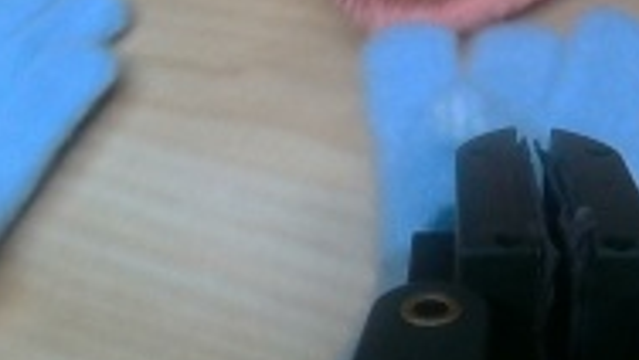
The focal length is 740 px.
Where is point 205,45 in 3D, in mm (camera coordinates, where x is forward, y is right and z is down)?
(219, -31, -38)

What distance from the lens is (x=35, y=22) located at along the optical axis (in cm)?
22.4

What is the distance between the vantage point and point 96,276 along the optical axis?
0.182 m

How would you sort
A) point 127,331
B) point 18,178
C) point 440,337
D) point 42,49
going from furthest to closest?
point 42,49 → point 18,178 → point 127,331 → point 440,337

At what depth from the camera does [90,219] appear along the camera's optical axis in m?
0.193

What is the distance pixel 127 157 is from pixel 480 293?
0.141 metres

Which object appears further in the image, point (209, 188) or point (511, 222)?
point (209, 188)

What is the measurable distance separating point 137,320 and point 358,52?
3.52 inches

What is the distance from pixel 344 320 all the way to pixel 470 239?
0.088 meters

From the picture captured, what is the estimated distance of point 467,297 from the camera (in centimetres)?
7.3

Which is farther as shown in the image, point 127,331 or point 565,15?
point 565,15

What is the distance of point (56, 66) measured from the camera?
21.1cm

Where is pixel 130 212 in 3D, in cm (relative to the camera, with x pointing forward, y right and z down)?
(19.1, -4.4, 0.8)

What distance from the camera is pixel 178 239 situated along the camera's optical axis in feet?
0.603

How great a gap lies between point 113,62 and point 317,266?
85mm

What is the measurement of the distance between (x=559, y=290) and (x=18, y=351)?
0.134 m

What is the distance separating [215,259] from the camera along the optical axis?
178 mm

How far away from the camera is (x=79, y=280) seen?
0.601ft

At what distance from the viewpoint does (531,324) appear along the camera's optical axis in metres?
0.076

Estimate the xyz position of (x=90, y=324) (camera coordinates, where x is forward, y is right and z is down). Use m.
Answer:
(0.176, -0.049, 0.032)

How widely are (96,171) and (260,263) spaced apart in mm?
54

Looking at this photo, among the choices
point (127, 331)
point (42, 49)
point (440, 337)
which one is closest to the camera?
point (440, 337)
